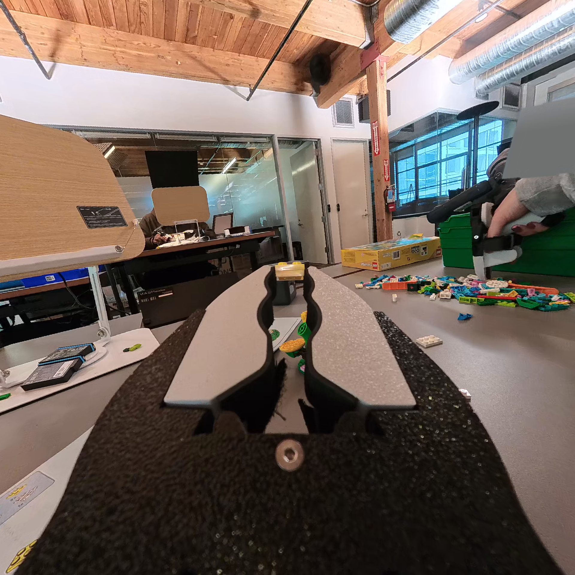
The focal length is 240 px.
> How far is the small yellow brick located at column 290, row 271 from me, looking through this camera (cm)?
The depth is 13cm.
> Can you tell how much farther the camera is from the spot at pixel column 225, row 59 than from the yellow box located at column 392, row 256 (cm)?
Close to 275cm.
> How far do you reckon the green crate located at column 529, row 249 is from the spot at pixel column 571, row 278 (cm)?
Close to 8cm.
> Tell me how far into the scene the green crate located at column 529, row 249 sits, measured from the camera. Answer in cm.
I'd say 48cm.
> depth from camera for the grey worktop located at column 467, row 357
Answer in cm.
Around 26cm.
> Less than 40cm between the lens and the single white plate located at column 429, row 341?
yes
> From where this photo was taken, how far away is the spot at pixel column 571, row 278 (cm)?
Close to 43cm.
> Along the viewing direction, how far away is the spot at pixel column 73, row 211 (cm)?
Estimated at 39cm.
